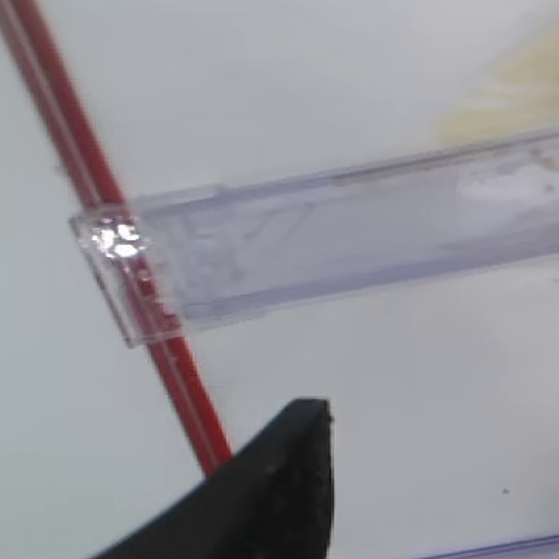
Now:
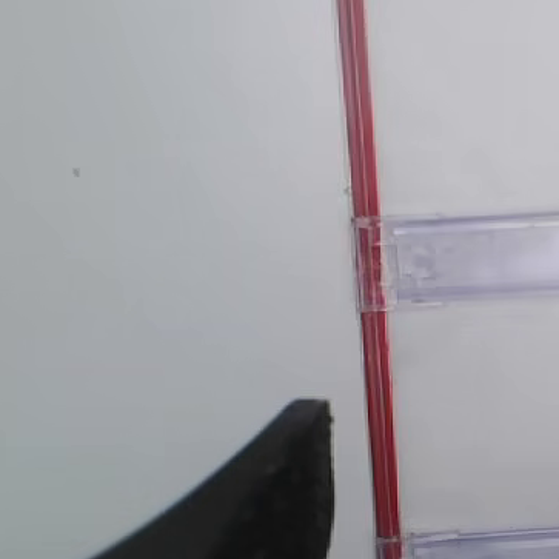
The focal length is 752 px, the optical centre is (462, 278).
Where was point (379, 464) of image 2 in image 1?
hidden
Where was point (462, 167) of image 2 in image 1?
[235, 109]
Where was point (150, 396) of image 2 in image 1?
out of view
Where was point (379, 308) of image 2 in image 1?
[166, 335]
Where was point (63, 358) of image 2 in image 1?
out of view
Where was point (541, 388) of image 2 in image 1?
[429, 399]
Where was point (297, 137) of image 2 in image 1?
out of view
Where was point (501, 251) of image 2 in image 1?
[329, 229]
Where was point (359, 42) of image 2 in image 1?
out of view
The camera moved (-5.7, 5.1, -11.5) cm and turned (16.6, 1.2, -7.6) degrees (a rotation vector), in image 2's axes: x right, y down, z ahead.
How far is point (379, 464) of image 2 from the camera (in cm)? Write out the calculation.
Same point in image 1: hidden, so can't triangulate
Estimated depth ≈ 32.7 cm
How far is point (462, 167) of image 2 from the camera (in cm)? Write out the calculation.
Same point in image 1: (235, 109)
Lens distortion: small
With the camera's turn undone = (235, 109) rotated by (-16.6, -1.2, 7.6) degrees = (234, 300)
Shift in x = 234 − 462 = -228 px
Pixels from centre = 234 − 462 = -228 px
Depth = (focal length × move right − pixels from centre × move ahead) / shift = (752 × (-5.7) − (-228) × (-11.5)) / (-228) = (-4286.4 − 2622) / (-228) = -6908.4 / (-228) = 30.3 cm
